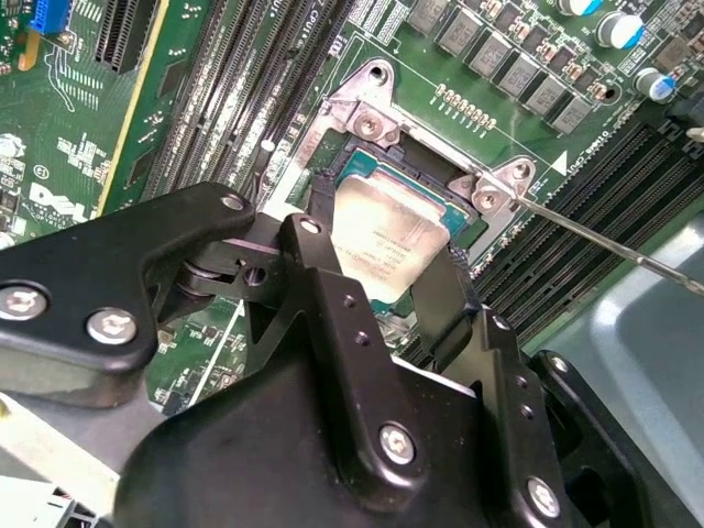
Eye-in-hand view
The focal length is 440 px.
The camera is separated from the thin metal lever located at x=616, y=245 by 15.2 centimetres.
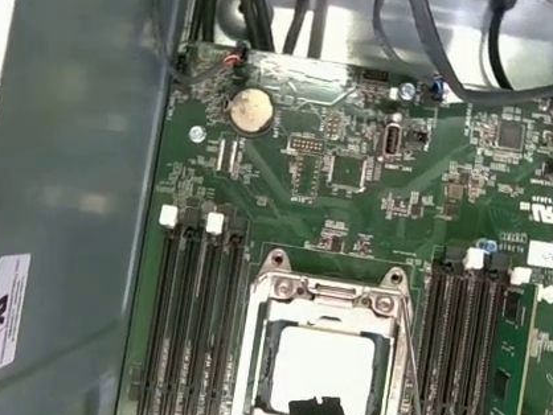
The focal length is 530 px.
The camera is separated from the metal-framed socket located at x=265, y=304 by 24.0 centimetres.
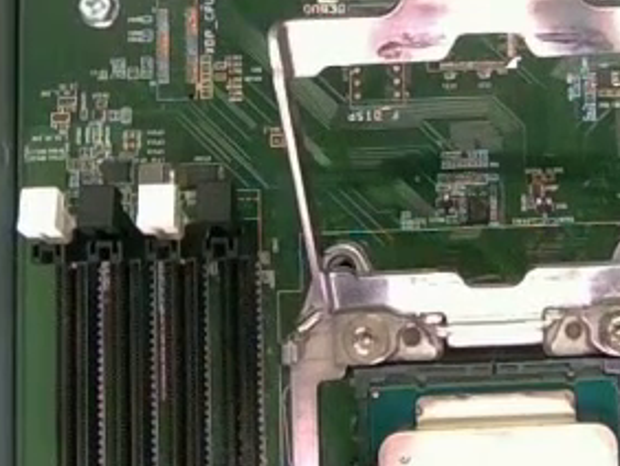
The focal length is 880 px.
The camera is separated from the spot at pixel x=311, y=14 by 16.9 centimetres.
